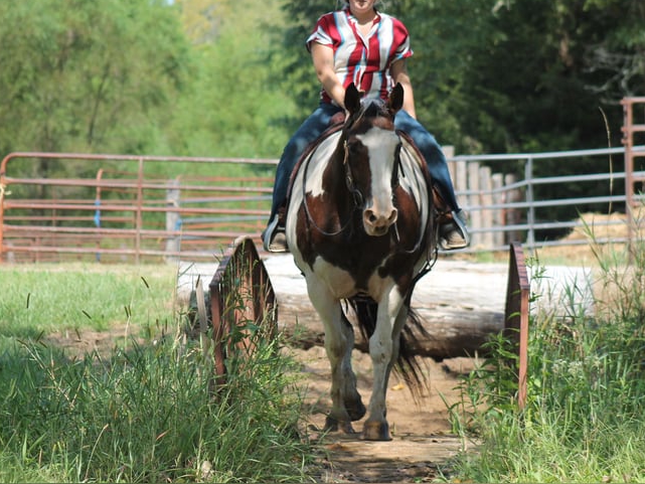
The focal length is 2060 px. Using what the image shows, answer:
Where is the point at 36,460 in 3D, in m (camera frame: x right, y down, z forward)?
(-1.24, 0.94, 8.94)

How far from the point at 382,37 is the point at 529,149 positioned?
39.0m

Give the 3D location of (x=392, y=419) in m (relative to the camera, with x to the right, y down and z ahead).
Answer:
(0.53, 1.33, 15.45)

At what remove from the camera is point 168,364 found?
978 cm

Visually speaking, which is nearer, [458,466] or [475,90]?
[458,466]

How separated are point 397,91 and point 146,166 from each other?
224 ft

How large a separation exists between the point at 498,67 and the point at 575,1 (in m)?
2.92

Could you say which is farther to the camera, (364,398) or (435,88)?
(435,88)

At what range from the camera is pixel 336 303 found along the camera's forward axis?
12151mm

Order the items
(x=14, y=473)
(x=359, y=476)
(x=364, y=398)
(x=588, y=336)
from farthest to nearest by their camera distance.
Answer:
(x=364, y=398), (x=588, y=336), (x=359, y=476), (x=14, y=473)

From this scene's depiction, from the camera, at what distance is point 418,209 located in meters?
11.8

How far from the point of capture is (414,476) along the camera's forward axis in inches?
387

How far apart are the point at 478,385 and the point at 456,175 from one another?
81.7ft

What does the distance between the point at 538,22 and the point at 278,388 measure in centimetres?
4355

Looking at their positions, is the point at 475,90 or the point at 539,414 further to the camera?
the point at 475,90

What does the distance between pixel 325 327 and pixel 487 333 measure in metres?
4.40

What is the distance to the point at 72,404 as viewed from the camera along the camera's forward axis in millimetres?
9425

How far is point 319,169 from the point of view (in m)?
11.7

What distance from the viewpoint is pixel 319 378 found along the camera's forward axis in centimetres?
1643

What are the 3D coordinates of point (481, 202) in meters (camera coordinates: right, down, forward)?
(2.92, -0.72, 37.86)

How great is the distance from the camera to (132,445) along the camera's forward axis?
8.90 metres

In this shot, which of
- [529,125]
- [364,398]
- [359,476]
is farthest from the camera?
[529,125]

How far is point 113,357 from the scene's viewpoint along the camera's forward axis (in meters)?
9.88
